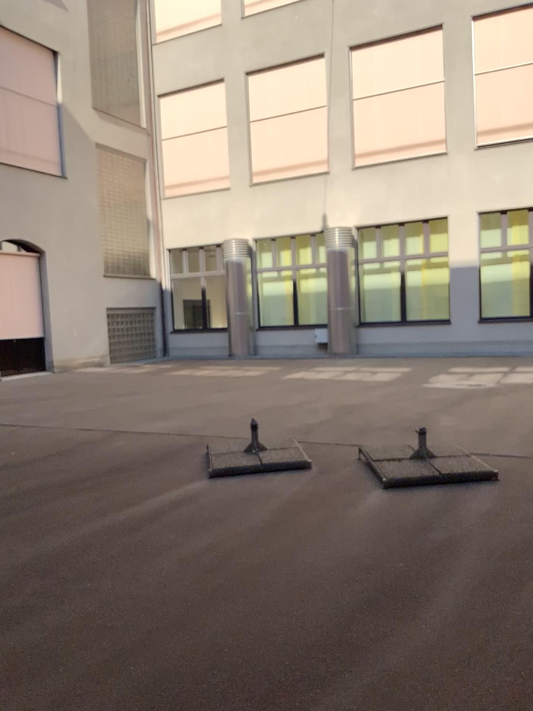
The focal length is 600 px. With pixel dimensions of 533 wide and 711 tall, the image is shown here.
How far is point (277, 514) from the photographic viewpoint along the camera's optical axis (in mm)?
4059

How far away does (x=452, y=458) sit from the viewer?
4.89m

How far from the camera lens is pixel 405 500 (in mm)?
4172

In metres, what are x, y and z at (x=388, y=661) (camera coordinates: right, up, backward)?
(0.48, -1.21, -2.37)

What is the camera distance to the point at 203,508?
4.27 meters

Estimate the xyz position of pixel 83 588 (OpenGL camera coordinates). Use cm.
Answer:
(-96, -122, -312)

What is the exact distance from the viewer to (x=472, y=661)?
2346 millimetres

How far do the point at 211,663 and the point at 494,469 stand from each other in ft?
9.82

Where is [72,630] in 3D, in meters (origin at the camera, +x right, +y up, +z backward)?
(-0.89, -1.26, -2.73)

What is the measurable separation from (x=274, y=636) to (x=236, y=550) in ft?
3.12

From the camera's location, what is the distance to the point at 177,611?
2850 mm

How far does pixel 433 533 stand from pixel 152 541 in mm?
1705

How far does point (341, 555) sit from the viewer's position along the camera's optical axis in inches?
132

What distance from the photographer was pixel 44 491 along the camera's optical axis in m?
4.86

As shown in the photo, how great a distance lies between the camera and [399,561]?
10.7 feet
